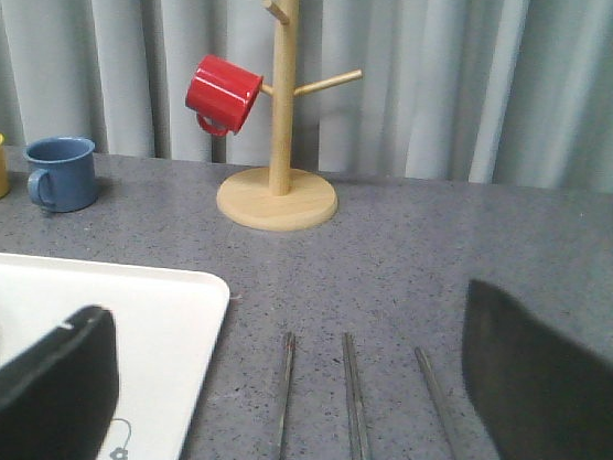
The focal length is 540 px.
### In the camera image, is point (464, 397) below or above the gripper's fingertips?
Below

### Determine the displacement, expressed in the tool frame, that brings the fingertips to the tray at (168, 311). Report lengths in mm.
Left: 107 mm, then down: 196 mm, then forward: 312 mm

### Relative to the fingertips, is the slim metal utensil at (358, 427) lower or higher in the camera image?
Lower

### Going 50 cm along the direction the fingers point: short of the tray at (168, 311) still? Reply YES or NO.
NO

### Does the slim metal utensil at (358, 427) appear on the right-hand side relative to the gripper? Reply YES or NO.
YES

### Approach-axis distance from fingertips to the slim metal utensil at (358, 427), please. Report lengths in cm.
20.3 cm

